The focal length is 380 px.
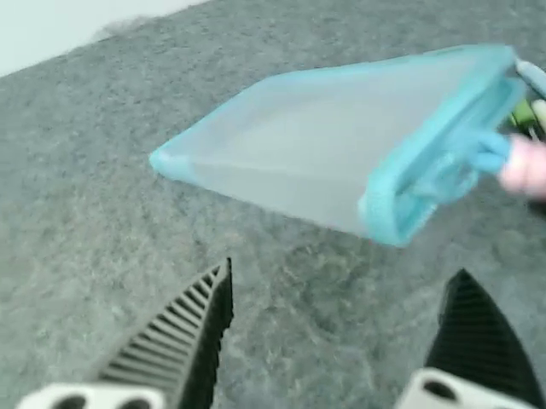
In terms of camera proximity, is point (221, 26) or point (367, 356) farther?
point (221, 26)

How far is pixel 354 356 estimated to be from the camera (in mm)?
226

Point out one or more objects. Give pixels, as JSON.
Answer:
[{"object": "pouch", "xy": [341, 145]}]

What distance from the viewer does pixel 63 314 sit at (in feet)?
0.839

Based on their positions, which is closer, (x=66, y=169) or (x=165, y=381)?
(x=165, y=381)

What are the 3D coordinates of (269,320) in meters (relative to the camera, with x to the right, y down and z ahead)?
(-0.002, 0.072, 0.240)

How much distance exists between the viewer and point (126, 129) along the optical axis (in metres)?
0.324

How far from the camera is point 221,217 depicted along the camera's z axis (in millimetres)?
277

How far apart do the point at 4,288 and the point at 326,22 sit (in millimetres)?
337

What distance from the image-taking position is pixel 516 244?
244mm

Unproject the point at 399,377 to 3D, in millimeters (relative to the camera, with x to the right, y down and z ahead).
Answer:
(72, 97, 218)

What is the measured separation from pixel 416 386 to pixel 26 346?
0.853ft

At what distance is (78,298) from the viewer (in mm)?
260

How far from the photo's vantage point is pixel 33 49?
0.366m

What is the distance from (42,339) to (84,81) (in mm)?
229

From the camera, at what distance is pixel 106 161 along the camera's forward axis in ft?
1.020

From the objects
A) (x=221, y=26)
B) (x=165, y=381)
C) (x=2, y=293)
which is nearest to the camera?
(x=165, y=381)

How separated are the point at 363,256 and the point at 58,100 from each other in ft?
0.979
